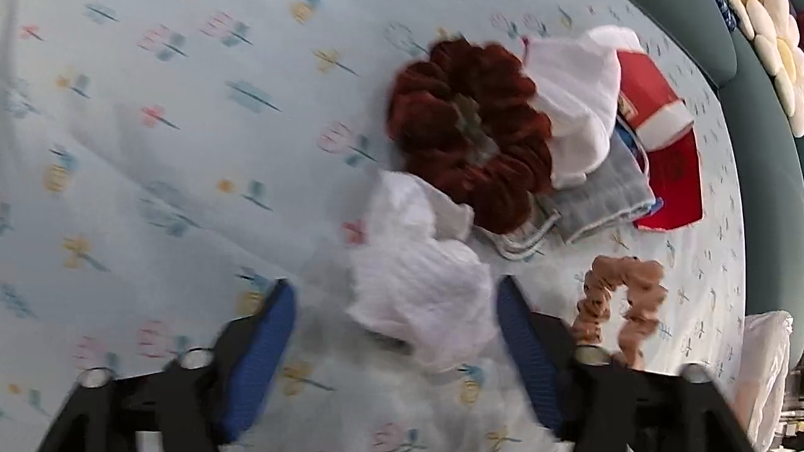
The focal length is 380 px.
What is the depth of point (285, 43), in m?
0.161
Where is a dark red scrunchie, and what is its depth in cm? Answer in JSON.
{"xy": [424, 119], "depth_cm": 15.1}
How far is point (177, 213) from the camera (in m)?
0.126
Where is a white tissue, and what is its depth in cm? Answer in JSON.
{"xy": [424, 289], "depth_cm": 12.2}
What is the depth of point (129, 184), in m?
0.121
